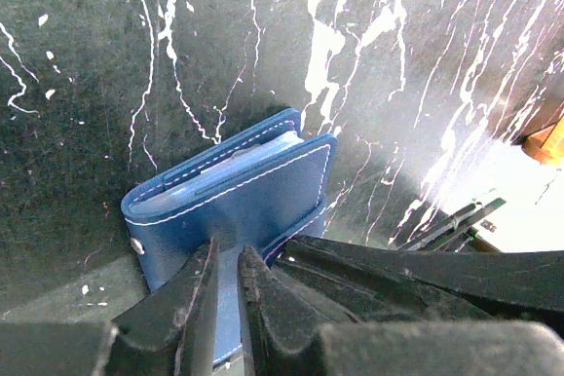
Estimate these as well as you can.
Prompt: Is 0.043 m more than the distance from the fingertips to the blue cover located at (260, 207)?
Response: Yep

